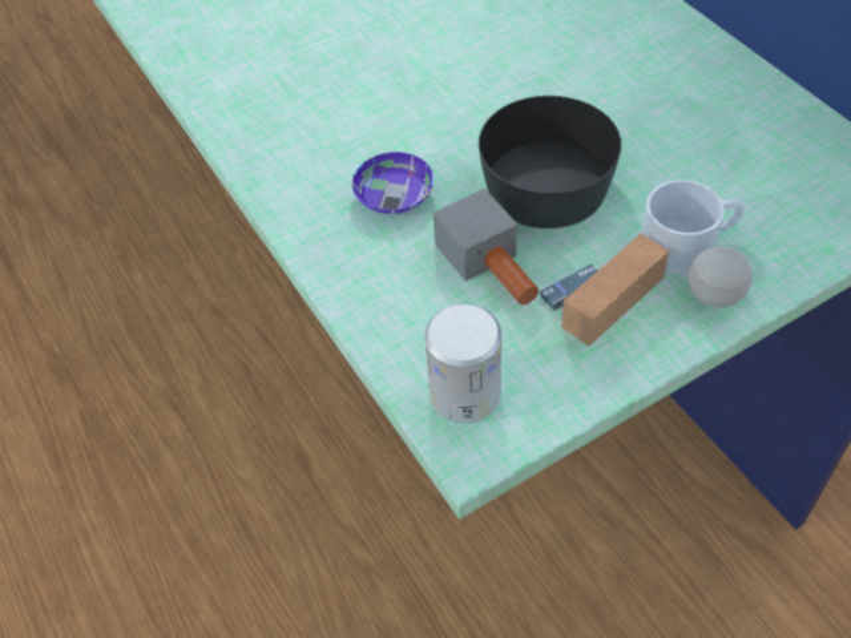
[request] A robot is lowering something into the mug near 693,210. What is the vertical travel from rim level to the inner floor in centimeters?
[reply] Roughly 6.5 cm
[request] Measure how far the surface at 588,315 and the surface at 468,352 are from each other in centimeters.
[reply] Roughly 16.4 cm
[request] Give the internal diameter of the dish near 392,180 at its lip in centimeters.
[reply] Roughly 9.6 cm
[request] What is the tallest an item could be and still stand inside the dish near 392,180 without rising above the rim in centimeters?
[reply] Roughly 1.9 cm
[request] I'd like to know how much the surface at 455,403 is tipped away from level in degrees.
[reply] Roughly 90 deg
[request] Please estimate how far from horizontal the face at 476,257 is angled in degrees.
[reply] Roughly 90 deg
